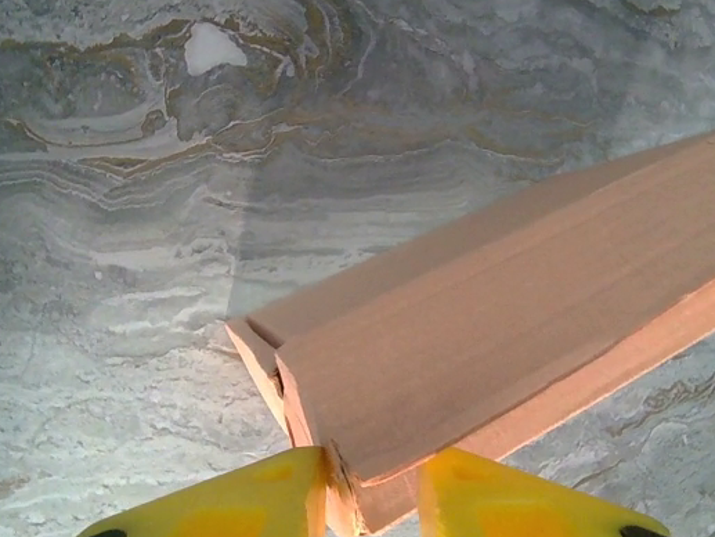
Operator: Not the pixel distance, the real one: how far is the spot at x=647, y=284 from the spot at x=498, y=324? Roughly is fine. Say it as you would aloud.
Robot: Three centimetres
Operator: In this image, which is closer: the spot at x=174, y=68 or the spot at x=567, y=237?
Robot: The spot at x=567, y=237
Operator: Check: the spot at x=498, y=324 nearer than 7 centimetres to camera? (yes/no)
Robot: No
